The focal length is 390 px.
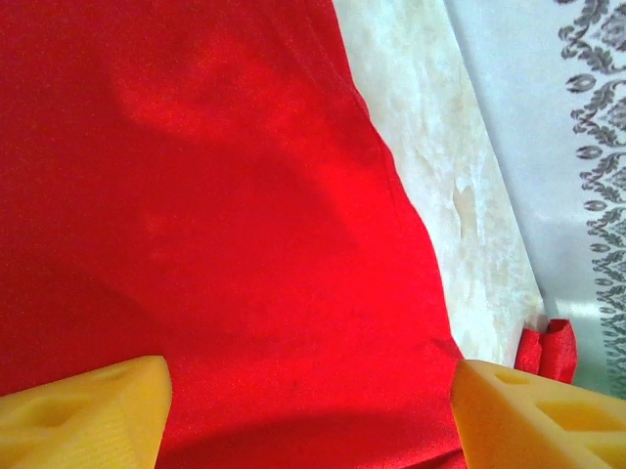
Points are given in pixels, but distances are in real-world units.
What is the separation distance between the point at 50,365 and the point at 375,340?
0.12 meters

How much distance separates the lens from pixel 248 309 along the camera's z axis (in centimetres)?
11.8

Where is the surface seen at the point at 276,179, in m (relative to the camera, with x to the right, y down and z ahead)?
(-0.009, -0.018, 0.121)

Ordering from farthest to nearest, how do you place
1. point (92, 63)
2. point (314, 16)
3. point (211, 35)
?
point (314, 16)
point (211, 35)
point (92, 63)

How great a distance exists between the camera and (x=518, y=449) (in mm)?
66

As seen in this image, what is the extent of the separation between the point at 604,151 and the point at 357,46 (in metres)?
0.22

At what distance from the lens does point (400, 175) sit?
0.569 ft

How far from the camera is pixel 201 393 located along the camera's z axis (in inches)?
4.21

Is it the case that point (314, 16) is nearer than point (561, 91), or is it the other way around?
point (314, 16)

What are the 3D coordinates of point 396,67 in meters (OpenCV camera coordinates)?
(0.039, -0.073, 0.165)

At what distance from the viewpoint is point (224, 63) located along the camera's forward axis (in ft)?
0.34

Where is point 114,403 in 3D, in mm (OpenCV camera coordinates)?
(-35, 31, 71)

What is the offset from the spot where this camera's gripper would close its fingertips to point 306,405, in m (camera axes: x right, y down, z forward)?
(-0.001, 0.026, 0.045)

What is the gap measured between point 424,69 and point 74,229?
165 millimetres

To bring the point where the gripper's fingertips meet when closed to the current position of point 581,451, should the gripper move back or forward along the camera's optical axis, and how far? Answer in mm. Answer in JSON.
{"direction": "back", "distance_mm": 38}

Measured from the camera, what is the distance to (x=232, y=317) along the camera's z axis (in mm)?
114

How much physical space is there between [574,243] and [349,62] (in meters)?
0.32

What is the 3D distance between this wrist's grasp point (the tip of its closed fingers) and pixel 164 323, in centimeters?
4.0

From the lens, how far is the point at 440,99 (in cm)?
19.6

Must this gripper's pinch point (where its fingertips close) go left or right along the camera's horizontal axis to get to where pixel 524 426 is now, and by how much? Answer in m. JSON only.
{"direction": "right", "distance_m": 0.036}

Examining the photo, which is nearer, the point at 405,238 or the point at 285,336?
the point at 285,336

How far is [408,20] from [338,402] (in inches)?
6.53

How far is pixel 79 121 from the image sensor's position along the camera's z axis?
0.263 feet

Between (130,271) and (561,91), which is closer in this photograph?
(130,271)

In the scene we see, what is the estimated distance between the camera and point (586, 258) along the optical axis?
363mm

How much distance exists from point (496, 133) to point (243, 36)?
0.24m

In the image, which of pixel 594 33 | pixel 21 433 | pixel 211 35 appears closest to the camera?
pixel 21 433
